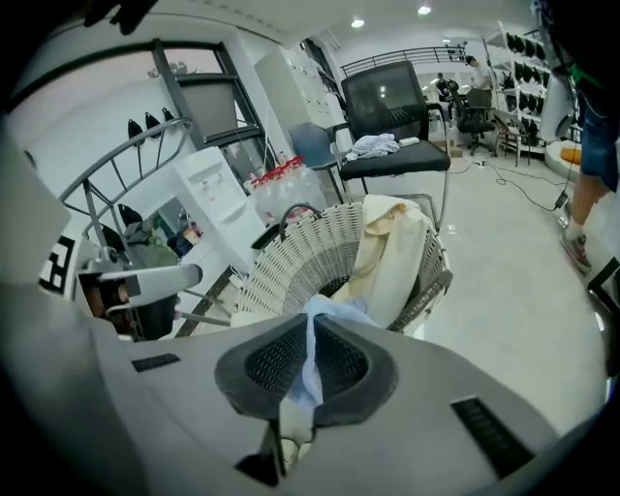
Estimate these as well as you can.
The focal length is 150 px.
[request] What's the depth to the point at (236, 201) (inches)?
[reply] The point at (236, 201) sits about 33.6 inches away.
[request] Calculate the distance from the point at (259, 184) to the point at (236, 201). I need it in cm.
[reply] My estimate is 39.1 centimeters.
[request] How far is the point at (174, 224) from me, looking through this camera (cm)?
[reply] Roughly 112.2 centimeters.
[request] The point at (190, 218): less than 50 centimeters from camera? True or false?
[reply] false
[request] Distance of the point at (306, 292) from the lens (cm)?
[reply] Looks like 50.5 centimeters.
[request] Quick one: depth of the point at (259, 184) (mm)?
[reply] I'd say 1164 millimeters.
